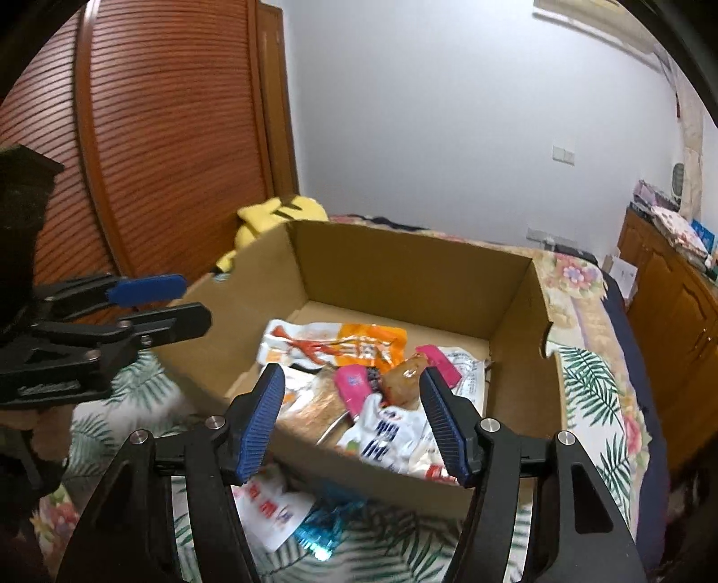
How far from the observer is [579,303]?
2.438ft

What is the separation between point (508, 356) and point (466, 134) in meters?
1.711

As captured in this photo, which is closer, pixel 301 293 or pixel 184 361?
pixel 184 361

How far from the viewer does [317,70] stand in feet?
4.826

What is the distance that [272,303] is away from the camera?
1.098ft

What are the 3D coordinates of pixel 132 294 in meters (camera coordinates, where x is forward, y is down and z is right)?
(0.143, -0.002, -0.148)

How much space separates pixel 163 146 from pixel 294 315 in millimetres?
696

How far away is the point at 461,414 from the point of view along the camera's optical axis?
0.270ft

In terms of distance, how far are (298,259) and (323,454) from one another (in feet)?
0.938

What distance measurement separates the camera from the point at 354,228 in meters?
0.312

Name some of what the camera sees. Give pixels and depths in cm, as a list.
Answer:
- wooden wardrobe (157,134): 54.6 cm
- open cardboard box (404,273): 31.6 cm

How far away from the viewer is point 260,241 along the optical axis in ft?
1.004

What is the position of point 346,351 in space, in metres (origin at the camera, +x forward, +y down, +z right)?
(0.304, 0.061, -0.005)

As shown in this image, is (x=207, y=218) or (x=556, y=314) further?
(x=207, y=218)

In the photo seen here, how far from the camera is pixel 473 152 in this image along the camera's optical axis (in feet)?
4.835

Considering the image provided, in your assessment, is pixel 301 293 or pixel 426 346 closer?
pixel 426 346

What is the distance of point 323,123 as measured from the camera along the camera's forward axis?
5.677 feet

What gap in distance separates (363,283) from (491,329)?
17.2cm
